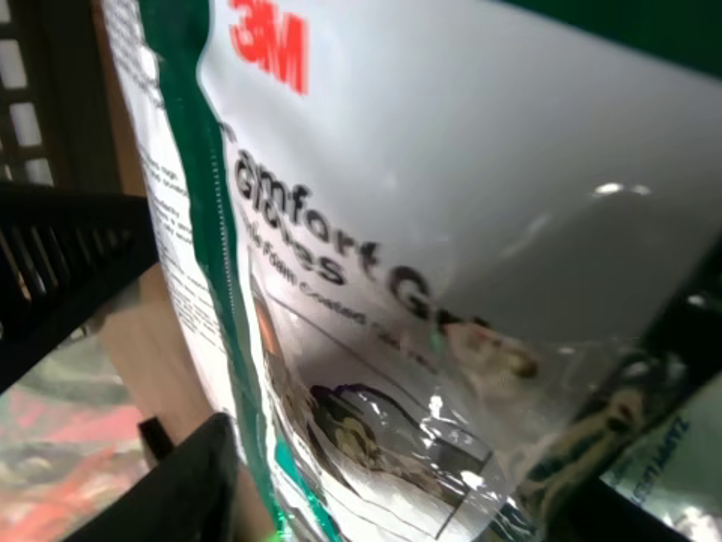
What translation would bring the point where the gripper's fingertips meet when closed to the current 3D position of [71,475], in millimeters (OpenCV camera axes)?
(-556, 359, 825)

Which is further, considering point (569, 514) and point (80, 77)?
point (80, 77)

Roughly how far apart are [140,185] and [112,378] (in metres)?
0.705

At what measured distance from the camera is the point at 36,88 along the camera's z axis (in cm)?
29.7

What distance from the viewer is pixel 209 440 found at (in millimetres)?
75

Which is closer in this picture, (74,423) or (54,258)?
(54,258)

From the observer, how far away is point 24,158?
307mm

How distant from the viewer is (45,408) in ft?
2.747

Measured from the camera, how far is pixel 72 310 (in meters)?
0.149

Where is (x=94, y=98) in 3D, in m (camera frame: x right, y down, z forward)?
(-0.182, -0.117, 0.325)

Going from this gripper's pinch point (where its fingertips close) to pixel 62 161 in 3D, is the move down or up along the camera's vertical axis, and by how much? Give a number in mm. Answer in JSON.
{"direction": "up", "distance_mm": 109}

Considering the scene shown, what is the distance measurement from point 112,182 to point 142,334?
16.8 cm

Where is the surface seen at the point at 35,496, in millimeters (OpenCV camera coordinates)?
(-607, 420, 887)

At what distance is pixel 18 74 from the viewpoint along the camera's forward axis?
0.287m

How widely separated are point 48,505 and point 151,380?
0.665 metres

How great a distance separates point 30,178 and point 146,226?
219mm

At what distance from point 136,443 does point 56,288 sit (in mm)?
982

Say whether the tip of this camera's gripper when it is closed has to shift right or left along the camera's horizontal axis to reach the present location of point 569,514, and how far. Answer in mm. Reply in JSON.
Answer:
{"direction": "right", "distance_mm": 28}

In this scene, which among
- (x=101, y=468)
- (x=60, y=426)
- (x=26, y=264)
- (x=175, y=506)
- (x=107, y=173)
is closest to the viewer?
(x=175, y=506)

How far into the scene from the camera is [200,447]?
0.239 feet

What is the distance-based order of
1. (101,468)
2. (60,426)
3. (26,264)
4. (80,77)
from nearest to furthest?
(26,264) < (80,77) < (60,426) < (101,468)

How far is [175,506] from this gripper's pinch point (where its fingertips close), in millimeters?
41

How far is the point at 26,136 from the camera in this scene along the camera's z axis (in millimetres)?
303

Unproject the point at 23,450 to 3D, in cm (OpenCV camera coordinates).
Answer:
(-59.7, 31.8, 84.1)

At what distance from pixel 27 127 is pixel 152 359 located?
0.229m

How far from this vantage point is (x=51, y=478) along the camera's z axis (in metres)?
0.894

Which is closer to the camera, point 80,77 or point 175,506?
point 175,506
